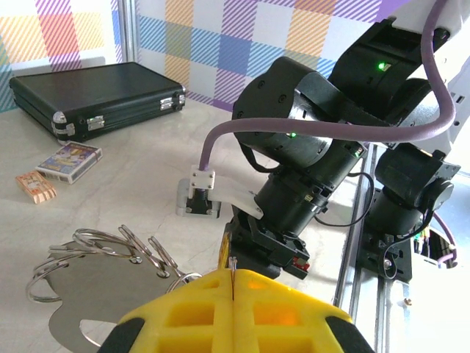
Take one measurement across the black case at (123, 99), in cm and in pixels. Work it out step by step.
True size ~ 32.4 cm
Endpoints: (26, 112), (185, 91)
Apparent size = sqrt((185 - 26)**2 + (112 - 91)**2) = 160 px
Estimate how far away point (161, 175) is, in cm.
49.5
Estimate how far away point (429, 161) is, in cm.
34.8
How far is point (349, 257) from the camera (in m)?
0.403
